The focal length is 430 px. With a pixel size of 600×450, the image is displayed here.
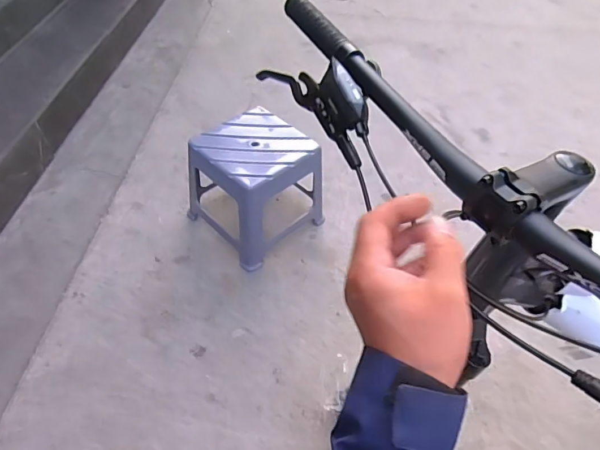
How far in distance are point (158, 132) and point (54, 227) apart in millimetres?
463

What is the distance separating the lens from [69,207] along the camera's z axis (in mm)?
1218

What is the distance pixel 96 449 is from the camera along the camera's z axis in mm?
826

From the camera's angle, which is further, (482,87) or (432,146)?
(482,87)

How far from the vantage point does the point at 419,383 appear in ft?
0.881

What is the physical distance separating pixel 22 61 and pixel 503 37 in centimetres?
205.6

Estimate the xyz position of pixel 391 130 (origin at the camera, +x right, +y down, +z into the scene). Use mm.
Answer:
(315, -328, 1526)

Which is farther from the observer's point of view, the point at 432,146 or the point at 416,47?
the point at 416,47

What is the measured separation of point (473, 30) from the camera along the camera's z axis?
2103 mm

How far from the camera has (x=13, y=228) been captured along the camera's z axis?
1.149 m

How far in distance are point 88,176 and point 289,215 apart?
0.618 meters

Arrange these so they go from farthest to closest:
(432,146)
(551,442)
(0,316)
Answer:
(0,316) → (551,442) → (432,146)

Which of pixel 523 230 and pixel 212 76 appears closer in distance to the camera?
pixel 523 230

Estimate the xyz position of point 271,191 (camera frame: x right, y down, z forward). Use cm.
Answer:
(-6.8, -7.9, 102.8)

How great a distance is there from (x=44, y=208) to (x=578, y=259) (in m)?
1.283

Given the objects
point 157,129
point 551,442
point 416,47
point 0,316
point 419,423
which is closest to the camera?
point 419,423

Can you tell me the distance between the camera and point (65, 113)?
1429 mm

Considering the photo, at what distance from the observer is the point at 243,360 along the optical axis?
3.204 ft

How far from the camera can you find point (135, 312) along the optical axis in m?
1.017

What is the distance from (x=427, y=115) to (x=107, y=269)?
118.9cm

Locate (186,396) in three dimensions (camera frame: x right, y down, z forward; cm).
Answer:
(-23.8, 35.9, 90.0)

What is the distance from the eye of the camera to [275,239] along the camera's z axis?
3.885 ft

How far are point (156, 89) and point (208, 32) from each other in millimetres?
415
